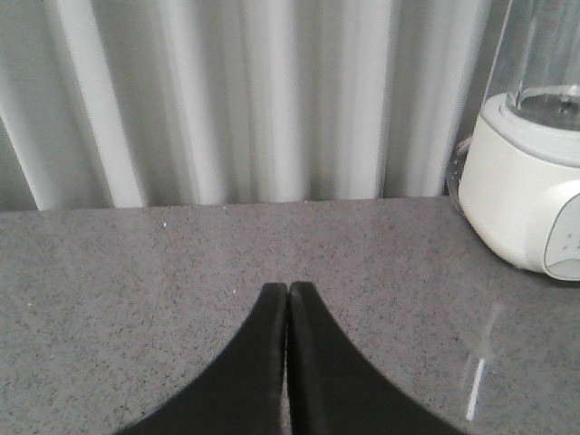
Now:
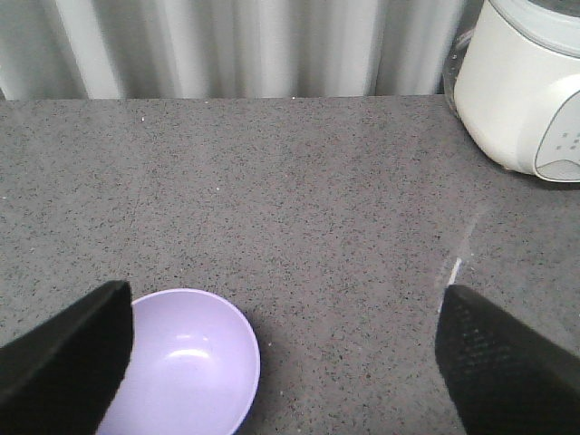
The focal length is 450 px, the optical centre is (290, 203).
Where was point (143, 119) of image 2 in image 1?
[165, 225]
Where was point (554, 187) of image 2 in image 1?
[566, 285]
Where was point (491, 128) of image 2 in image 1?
[497, 228]
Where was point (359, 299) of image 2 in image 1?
hidden
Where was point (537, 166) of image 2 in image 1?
[547, 265]
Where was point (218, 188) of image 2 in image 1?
[235, 290]
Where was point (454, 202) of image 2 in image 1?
[469, 302]
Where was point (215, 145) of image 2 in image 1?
[232, 248]
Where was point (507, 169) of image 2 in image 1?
[517, 267]
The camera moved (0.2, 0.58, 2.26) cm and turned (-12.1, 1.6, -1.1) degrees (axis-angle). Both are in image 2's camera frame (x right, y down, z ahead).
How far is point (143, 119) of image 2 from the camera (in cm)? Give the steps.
Match in image 1: (165, 225)
Lens distortion: small
Without the rotation = (165, 225) rotated by (12.1, -1.6, 1.1) degrees = (150, 126)
Disparity in x = 150 - 143 = 7 px, too small to triangulate
Depth by eye ≈ 64.4 cm
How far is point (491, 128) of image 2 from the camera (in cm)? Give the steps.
Match in image 1: (497, 228)
Lens distortion: small
Without the rotation = (497, 228) rotated by (12.1, -1.6, 1.1) degrees = (484, 137)
Disparity in y = 137 - 128 = 9 px, too small to triangulate
Depth by eye ≈ 53.6 cm
